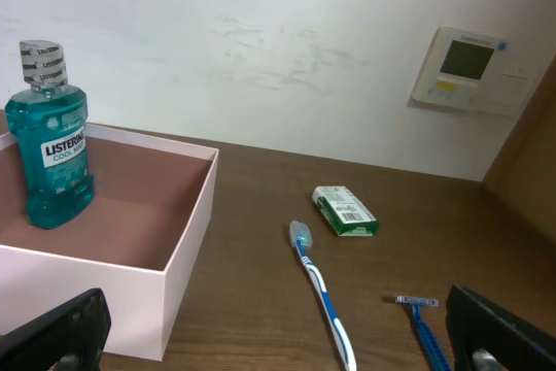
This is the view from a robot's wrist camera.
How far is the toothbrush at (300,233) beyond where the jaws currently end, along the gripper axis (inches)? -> 10.4 inches.
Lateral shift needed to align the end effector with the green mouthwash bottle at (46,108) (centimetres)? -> 19.2 centimetres left.
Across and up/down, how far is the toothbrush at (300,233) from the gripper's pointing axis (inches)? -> 1.4 inches right / 5.7 inches down.
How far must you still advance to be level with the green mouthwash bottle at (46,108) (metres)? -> 0.212 metres.
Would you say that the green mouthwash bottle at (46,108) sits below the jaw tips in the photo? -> No.
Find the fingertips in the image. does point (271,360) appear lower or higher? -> Lower.
